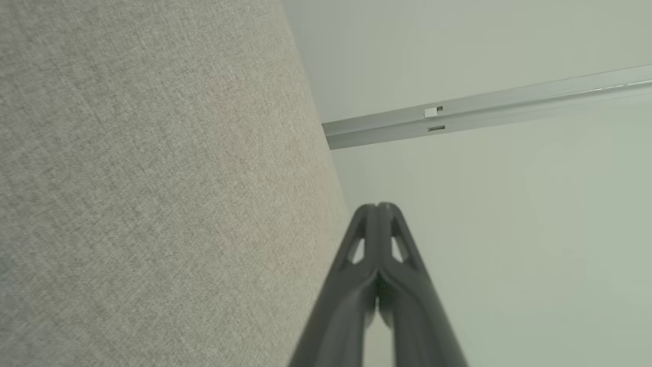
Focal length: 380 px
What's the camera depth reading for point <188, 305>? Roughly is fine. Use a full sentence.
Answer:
The estimated depth of point <188, 305> from the camera is 8 inches.
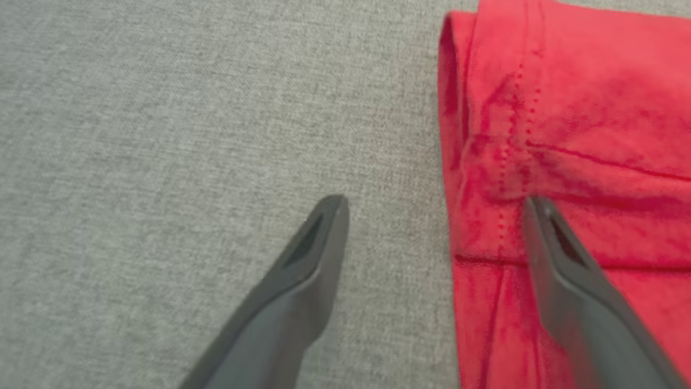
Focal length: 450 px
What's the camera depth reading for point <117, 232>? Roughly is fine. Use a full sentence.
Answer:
The estimated depth of point <117, 232> from the camera is 5 inches.
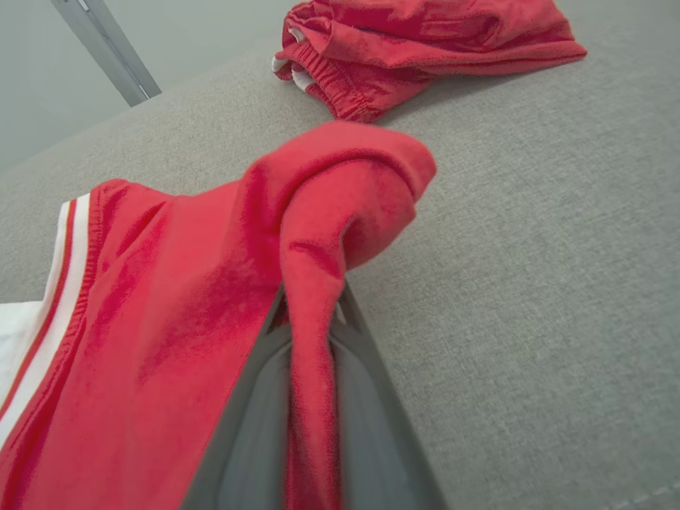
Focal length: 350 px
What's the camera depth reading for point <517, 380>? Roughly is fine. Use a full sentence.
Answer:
The estimated depth of point <517, 380> from the camera is 5 inches.
